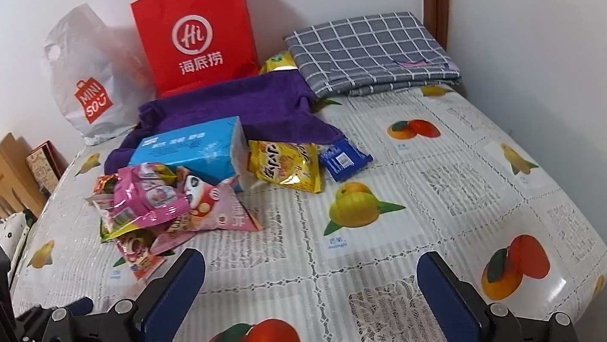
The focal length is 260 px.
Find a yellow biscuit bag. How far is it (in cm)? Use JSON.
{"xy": [284, 164], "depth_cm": 27.7}
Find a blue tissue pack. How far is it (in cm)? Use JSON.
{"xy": [214, 148], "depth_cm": 27.3}
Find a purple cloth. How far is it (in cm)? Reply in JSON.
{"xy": [270, 104], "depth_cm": 45.5}
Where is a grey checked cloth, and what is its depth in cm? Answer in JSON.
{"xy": [368, 54], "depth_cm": 49.9}
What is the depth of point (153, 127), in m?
0.453
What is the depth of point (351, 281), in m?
0.197
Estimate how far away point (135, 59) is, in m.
0.469
